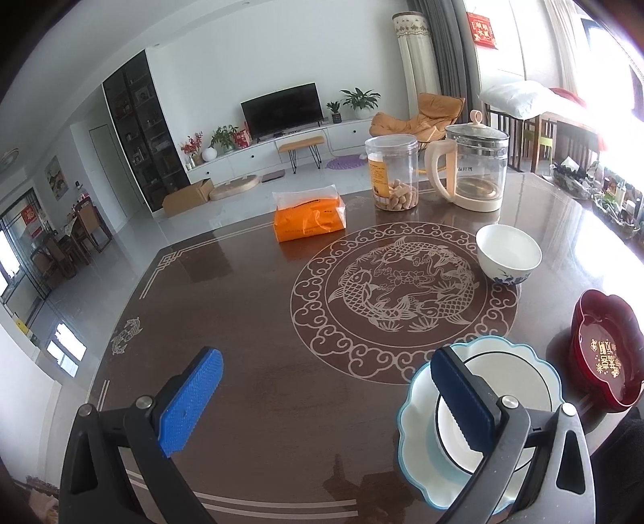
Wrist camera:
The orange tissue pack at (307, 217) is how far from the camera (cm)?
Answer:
49 centimetres
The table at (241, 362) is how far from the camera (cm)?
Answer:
31 centimetres
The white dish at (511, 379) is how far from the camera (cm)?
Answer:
17 centimetres
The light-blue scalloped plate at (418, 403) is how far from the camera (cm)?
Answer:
18 centimetres
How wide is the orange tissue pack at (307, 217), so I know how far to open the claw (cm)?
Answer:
9 centimetres
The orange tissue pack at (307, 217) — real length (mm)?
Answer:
146 millimetres
